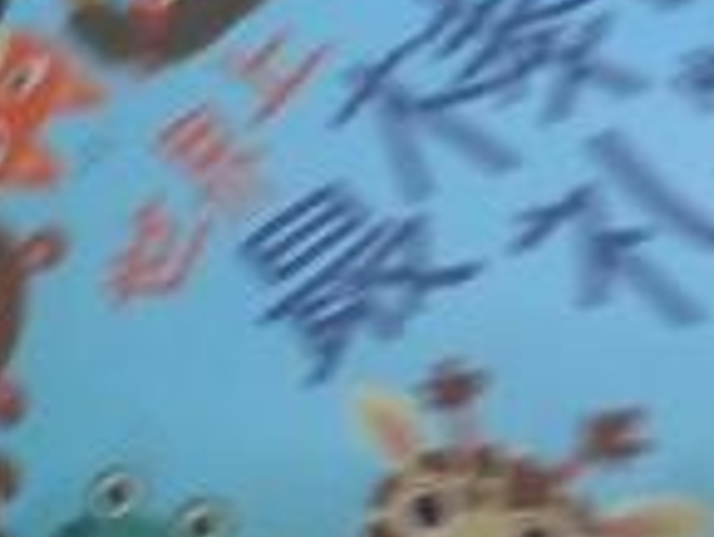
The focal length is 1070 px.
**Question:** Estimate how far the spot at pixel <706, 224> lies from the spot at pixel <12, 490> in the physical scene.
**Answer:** 11.0 centimetres.

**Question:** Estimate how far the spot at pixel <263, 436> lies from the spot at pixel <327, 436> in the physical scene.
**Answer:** 1.0 centimetres.

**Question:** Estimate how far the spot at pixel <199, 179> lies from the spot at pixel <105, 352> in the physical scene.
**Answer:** 3.2 centimetres.

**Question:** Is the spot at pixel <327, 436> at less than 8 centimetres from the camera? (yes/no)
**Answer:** No.

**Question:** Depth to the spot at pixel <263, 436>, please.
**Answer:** 15.5 centimetres.

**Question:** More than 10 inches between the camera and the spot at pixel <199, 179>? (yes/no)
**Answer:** No.

